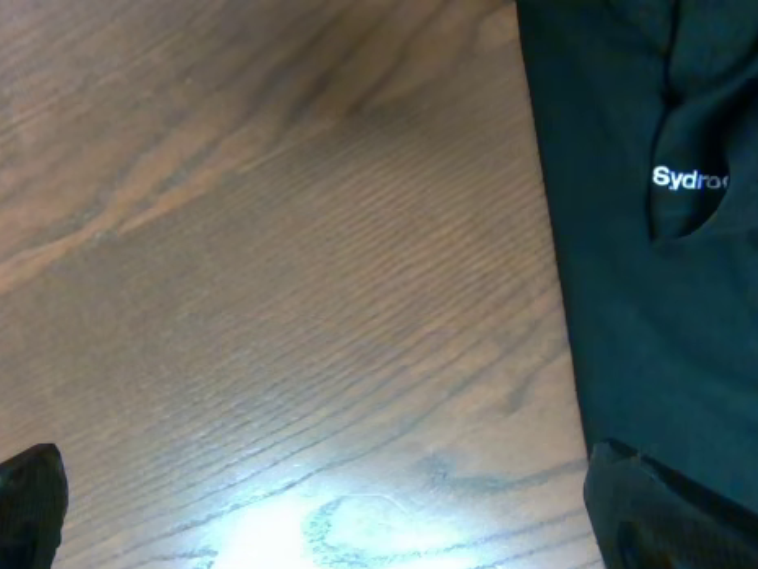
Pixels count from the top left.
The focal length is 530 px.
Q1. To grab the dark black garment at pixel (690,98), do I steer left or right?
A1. right

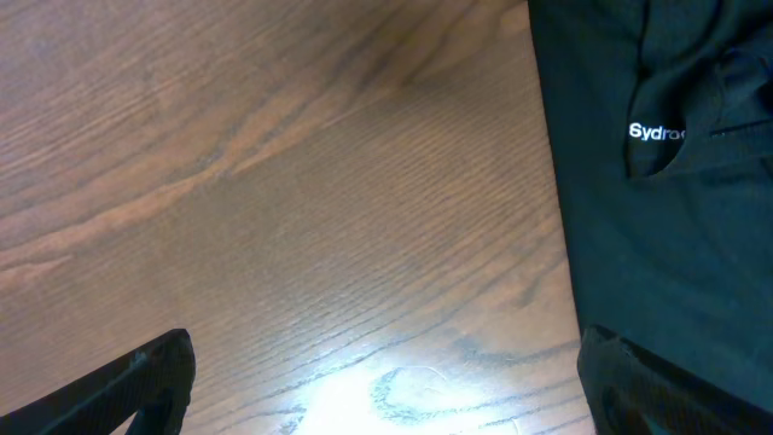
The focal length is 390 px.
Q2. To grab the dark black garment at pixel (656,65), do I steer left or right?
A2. right

